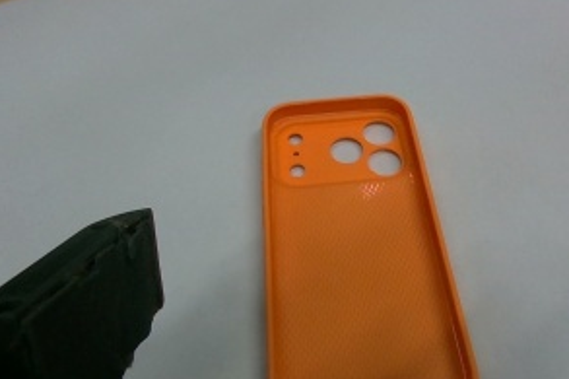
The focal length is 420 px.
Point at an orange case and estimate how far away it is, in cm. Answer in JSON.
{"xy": [371, 366], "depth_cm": 16.1}
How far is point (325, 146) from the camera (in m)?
0.217
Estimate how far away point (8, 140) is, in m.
0.228
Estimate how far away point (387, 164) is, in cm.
21.2
